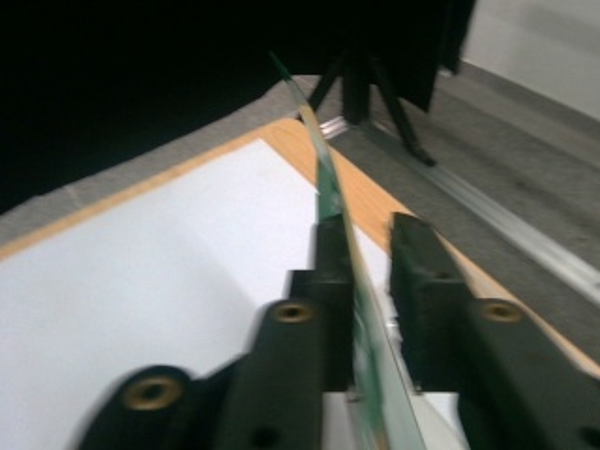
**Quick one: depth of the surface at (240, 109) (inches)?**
Along the camera's viewing axis, the surface at (240, 109) is 64.2 inches out.

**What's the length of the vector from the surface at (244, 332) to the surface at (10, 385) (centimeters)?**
The Euclidean distance from the surface at (244, 332) to the surface at (10, 385) measures 17.2 centimeters.

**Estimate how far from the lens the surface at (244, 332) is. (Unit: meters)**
From the lens, the surface at (244, 332) is about 0.320 meters away.

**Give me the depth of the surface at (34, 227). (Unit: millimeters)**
The distance between the lens and the surface at (34, 227) is 1325 millimeters.

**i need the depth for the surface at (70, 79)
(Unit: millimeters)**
In this image, the depth of the surface at (70, 79) is roughly 1110 millimeters.

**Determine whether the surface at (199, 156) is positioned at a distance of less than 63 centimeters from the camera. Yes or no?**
Yes

